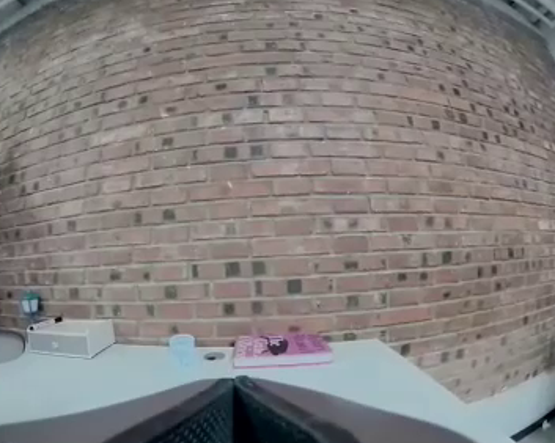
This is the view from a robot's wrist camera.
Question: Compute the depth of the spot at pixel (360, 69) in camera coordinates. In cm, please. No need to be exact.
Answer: 80 centimeters

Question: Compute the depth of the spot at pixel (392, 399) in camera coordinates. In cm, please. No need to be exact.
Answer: 34 centimeters

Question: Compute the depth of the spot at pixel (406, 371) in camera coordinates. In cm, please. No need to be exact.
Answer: 44 centimeters

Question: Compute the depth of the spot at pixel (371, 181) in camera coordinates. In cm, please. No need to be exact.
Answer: 74 centimeters

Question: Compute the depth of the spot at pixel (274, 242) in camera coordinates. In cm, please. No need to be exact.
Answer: 68 centimeters

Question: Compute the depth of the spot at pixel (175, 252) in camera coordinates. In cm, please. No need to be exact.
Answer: 65 centimeters

